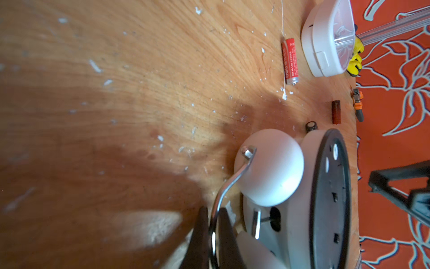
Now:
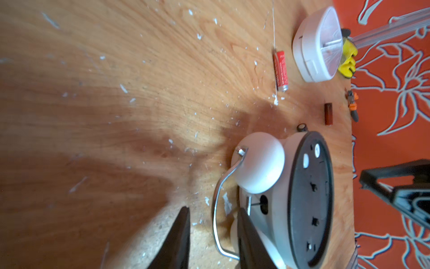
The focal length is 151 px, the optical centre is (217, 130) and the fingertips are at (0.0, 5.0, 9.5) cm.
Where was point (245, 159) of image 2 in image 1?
[252, 162]
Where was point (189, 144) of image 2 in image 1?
[184, 142]
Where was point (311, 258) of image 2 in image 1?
out of view
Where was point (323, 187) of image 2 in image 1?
[341, 195]
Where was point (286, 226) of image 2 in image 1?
[308, 250]
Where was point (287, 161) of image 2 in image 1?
[307, 166]
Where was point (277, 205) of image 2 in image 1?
[295, 223]
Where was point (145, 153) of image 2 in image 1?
[124, 153]
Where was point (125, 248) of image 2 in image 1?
out of view
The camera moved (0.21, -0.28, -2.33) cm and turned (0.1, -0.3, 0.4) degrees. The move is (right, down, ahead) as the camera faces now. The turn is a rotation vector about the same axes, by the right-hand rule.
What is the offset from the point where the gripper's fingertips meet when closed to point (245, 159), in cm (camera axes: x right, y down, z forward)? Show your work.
In image 1: (252, 162)
Lens distortion: small
Corrected for the turn = (252, 162) rotated by (-0.1, 0.3, -0.4) degrees = (253, 162)
Disparity in x = 253 - 245 = 8 px, too small to triangulate
Depth ~ 11.8 cm
Right of the camera ~ 2.2 cm
Down from the camera ~ 2.1 cm
From the fingertips = (right, down, depth) - fingertips = (2.2, 2.1, 11.8) - (0.0, 5.0, 9.5) = (2.2, -2.9, 2.3) cm
Between the fingers? no
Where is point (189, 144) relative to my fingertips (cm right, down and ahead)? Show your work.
In image 1: (184, 142)
Lens distortion: small
Corrected for the turn = (184, 142) rotated by (-0.1, 0.3, -0.4) degrees = (185, 142)
Disparity in x = 185 - 189 = -4 px, too small to triangulate
Depth ~ 11.8 cm
Right of the camera = (x - centre x) * depth / focal length = (189 - 217) * 11.8 / 151 = -2.2 cm
Down from the camera = (y - centre y) * depth / focal length = (144 - 130) * 11.8 / 151 = 1.1 cm
From the fingertips = (right, down, depth) - fingertips = (-2.2, 1.1, 11.8) - (0.0, 5.0, 9.5) = (-2.2, -3.9, 2.3) cm
Between the fingers? no
